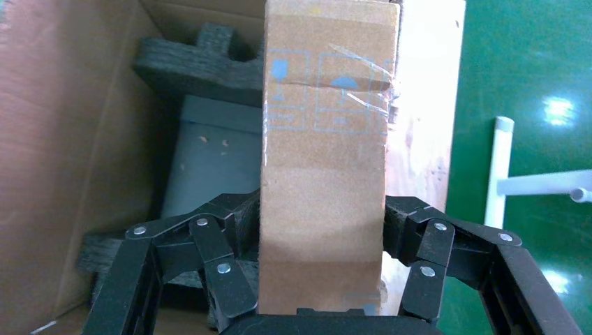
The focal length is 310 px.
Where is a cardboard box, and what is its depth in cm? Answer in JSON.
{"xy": [329, 38], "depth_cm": 11.7}
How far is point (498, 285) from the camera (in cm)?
9.3
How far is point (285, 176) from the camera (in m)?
0.119
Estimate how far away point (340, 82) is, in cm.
11.7
